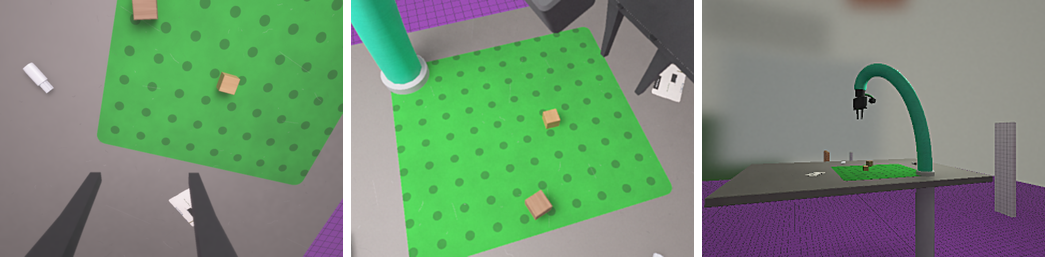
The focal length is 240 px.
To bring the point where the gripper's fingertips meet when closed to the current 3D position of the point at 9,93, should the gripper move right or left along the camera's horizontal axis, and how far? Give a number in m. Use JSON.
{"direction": "left", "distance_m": 0.244}

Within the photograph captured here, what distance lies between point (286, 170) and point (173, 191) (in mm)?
214

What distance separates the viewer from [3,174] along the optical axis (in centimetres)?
44.8

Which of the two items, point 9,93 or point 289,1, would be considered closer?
point 289,1

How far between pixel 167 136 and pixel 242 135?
0.424ft

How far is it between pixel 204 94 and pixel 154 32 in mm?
120

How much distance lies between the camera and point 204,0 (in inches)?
13.08

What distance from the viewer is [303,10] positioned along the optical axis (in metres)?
0.338

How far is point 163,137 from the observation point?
419mm

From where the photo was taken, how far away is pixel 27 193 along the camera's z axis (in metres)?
0.467

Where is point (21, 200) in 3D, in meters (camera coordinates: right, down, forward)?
(-0.293, 0.141, 0.474)

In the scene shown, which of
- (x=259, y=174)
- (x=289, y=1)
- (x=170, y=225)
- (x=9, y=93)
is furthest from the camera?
(x=170, y=225)

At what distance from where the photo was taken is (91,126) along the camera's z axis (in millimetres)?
409

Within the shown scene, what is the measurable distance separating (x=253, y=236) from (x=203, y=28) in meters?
0.431

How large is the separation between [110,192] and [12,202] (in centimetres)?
19.5

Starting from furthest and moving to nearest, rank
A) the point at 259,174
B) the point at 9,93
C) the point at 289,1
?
1. the point at 259,174
2. the point at 9,93
3. the point at 289,1

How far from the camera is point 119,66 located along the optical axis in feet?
1.208

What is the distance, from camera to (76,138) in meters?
0.419

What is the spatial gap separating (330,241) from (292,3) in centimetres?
199.1

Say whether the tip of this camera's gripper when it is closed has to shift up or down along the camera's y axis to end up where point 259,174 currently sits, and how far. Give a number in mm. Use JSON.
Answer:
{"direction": "down", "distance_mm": 63}

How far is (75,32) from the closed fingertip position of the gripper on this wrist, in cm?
30.6

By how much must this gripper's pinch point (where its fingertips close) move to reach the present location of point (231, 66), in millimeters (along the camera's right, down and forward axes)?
(104, -118, 250)

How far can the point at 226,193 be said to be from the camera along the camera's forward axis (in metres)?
0.471

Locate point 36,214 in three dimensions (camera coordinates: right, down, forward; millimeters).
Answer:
(-273, 174, 489)

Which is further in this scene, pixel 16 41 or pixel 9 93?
pixel 9 93

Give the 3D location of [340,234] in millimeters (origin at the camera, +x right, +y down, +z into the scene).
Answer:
(1201, 756, 1725)
